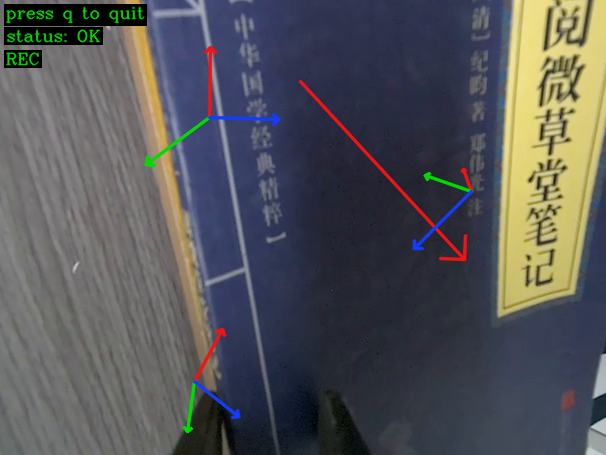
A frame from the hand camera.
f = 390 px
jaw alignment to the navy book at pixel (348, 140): 1.7 centimeters to the right and 5.7 centimeters up.
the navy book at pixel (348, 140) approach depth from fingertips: 2.2 centimeters.
